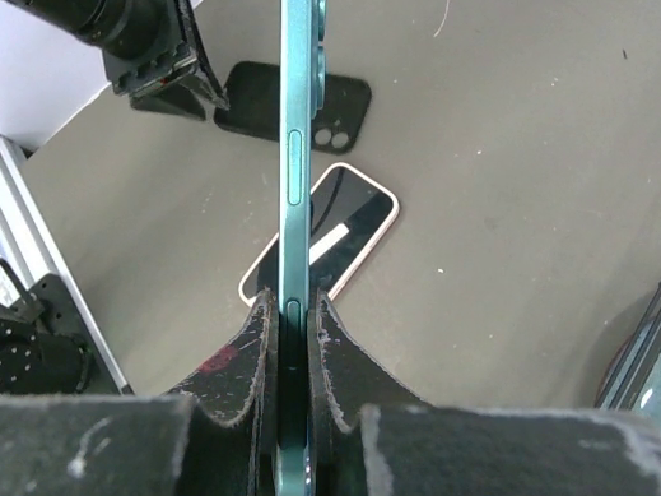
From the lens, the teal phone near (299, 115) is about 11.3 centimeters away.
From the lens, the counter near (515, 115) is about 42.5 centimeters away.
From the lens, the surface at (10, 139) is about 59.5 centimeters away.
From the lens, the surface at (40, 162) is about 56.1 centimeters away.
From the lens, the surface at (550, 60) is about 42.8 centimeters away.
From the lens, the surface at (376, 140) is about 45.3 centimeters away.
